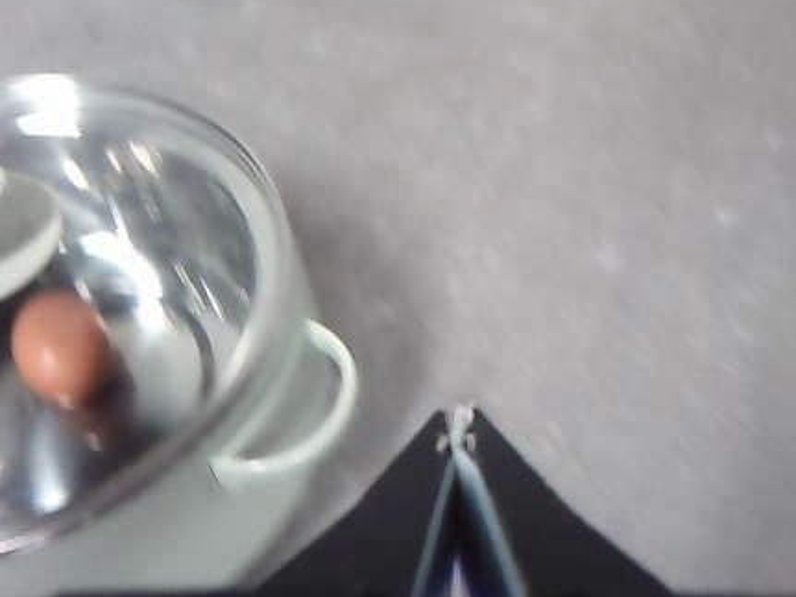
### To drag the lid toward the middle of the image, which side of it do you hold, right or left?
right

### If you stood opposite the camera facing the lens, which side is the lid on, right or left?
right

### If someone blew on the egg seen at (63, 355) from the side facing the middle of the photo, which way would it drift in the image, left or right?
left

